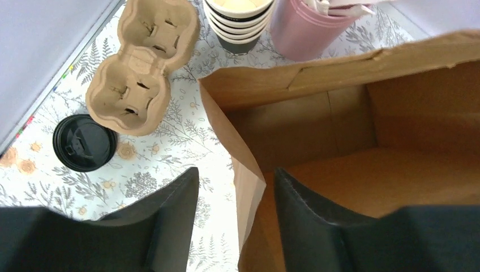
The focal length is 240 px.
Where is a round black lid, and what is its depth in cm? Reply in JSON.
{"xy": [85, 143], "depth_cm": 39.2}
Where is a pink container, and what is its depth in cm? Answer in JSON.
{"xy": [311, 28], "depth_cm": 29.8}
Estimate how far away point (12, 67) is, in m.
0.374
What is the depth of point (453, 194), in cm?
17.9
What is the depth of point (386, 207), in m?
0.178
